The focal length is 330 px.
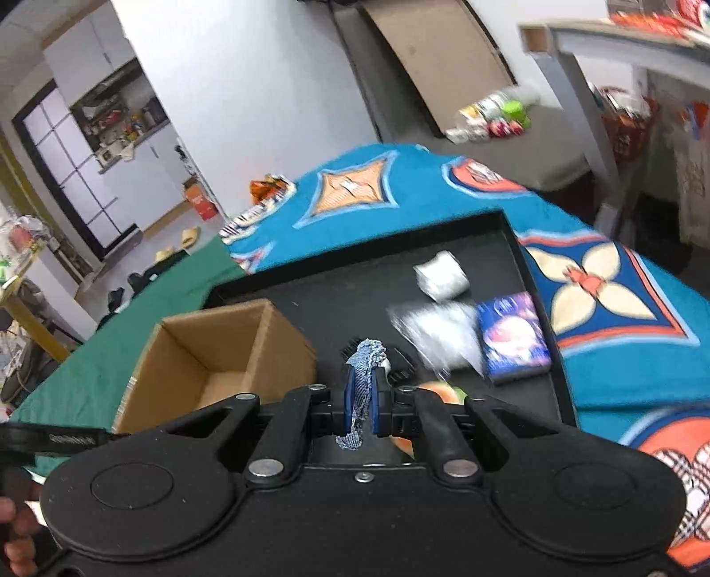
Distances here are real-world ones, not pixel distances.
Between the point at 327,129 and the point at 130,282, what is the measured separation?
5.071ft

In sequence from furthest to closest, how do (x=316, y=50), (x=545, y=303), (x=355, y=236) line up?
1. (x=316, y=50)
2. (x=355, y=236)
3. (x=545, y=303)

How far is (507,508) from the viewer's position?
4.3 cm

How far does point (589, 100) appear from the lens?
31.5 centimetres

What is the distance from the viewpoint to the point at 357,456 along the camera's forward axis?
0.252 meters

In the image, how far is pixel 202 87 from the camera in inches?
46.38

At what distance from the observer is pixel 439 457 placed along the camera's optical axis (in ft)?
0.202

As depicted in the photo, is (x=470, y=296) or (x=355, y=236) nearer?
(x=470, y=296)

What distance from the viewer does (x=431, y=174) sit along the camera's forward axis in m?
0.520

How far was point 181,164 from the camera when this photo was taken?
227.5 centimetres

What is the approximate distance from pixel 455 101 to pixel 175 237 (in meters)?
2.185

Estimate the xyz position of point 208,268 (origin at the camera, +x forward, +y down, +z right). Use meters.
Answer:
(0.590, -0.048, -0.301)

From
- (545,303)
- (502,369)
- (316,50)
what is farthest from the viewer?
(316,50)

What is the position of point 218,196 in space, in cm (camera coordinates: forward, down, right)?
(150.5, -48.5, -73.2)

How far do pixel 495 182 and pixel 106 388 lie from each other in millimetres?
754

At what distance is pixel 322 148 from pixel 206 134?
61.2 cm

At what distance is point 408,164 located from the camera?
22.43 inches

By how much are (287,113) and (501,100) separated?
112.9cm

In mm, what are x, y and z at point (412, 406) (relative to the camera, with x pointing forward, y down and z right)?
(96, 34, 15)

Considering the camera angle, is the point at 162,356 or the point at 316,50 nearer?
the point at 162,356

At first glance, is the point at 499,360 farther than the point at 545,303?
No

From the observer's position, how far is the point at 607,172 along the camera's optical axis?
1.422ft

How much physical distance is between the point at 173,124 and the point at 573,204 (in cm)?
158.0
